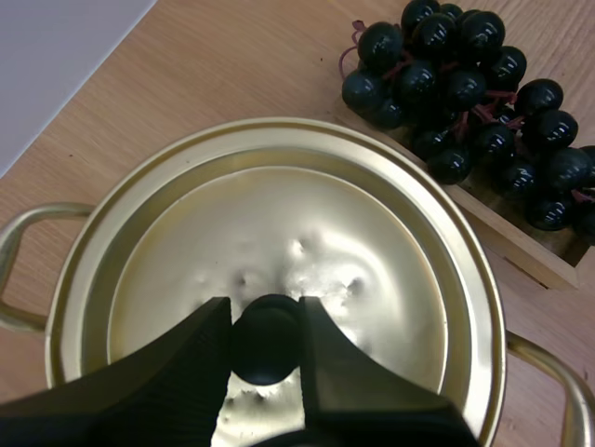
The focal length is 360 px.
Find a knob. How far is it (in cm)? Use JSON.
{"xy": [266, 341], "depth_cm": 11.7}
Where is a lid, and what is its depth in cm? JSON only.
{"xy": [324, 232], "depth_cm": 14.2}
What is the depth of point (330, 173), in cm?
14.5
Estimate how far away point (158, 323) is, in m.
0.142
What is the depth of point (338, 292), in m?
0.139
